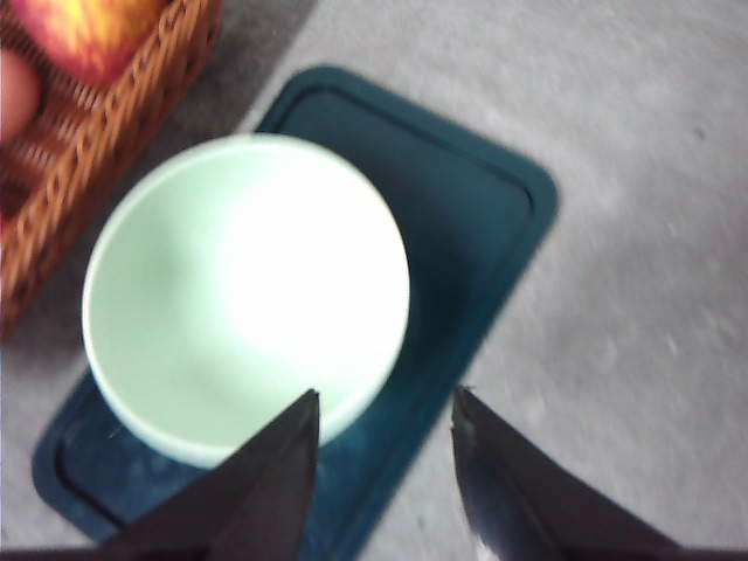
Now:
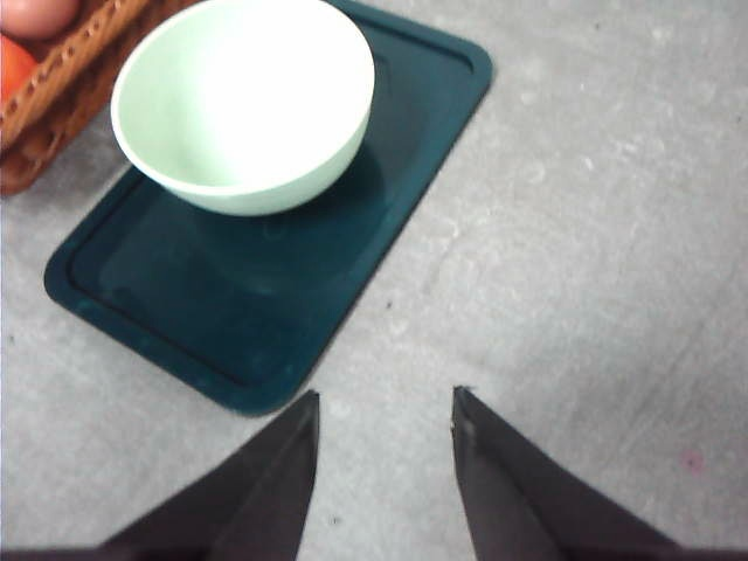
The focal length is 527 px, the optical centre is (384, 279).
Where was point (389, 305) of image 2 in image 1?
[420, 529]
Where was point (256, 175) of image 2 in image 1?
[265, 349]
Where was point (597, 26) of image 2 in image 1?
[700, 133]
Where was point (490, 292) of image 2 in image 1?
hidden
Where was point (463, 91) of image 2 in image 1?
[519, 234]
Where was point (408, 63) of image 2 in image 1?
[451, 184]
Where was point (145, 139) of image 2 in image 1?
[128, 349]
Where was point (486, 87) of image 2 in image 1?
[548, 224]
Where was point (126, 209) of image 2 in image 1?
hidden
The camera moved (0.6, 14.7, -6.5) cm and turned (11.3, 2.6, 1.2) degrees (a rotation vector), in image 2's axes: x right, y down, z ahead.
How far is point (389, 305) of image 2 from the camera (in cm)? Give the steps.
Same point in image 1: (420, 529)
Lens distortion: small
Without the rotation = (420, 529) rotated by (-11.3, -2.6, -1.2) degrees = (406, 670)
Disparity in y = 670 − 305 = 365 px
Pixels from centre = 670 − 279 = 391 px
Depth = (focal length × move down − pixels from centre × move ahead) ÷ disparity = (527 × 14.7 − 391 × (-6.5)) ÷ 365 = (7746.9 − (-2541.5)) ÷ 365 = 10288.4 ÷ 365 = 28.2 cm
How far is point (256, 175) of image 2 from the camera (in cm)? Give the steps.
Same point in image 1: (265, 349)
Lens distortion: small
Without the rotation = (265, 349) rotated by (-11.3, -2.6, -1.2) degrees = (236, 464)
Disparity in y = 464 − 175 = 289 px
Pixels from centre = 464 − 279 = 185 px
Depth = (focal length × move down − pixels from centre × move ahead) ÷ disparity = (527 × 14.7 − 185 × (-6.5)) ÷ 289 = (7746.9 − (-1202.5)) ÷ 289 = 8949.4 ÷ 289 = 31.0 cm
